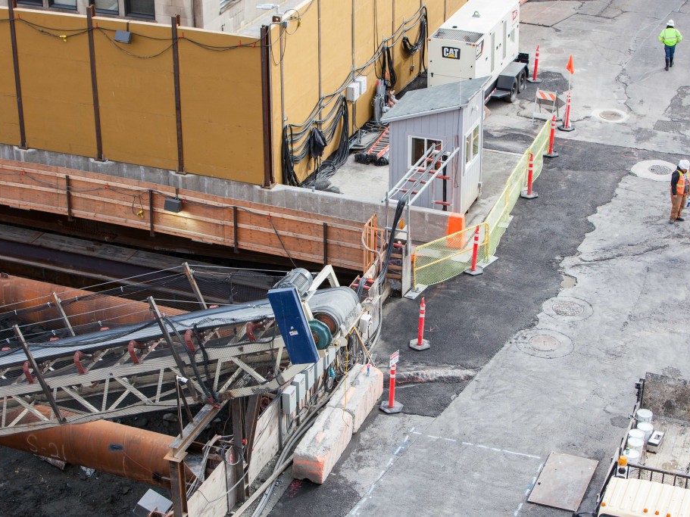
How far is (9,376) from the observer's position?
17.9 meters

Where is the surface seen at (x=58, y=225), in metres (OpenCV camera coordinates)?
(-7.99, -0.93, 28.86)

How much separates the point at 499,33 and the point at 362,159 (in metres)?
6.49

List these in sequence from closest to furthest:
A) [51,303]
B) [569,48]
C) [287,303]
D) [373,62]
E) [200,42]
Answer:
[287,303], [51,303], [200,42], [373,62], [569,48]

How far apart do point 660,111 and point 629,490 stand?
21447 mm

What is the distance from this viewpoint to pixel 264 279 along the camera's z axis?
1008 inches

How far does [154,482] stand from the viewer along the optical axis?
60.5 ft

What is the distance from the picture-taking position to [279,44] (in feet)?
82.5

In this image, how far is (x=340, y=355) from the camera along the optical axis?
66.3 feet

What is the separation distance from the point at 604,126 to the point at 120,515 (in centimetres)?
1998

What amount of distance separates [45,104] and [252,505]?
47.0ft

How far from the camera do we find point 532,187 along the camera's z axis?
28686 mm

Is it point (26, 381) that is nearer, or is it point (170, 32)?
point (26, 381)

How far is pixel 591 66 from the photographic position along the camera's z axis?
36.3 m

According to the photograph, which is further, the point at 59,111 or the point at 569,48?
the point at 569,48

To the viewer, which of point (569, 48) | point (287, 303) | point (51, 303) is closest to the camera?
point (287, 303)

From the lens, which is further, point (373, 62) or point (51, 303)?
point (373, 62)

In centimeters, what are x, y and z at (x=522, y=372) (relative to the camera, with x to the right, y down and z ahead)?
(362, 233, 2109)

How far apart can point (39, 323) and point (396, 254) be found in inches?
327

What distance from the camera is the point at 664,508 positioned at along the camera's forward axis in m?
14.0

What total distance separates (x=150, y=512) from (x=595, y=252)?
511 inches

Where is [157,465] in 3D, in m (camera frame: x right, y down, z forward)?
(-3.33, 3.67, 18.33)

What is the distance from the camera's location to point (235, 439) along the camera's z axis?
1734 cm
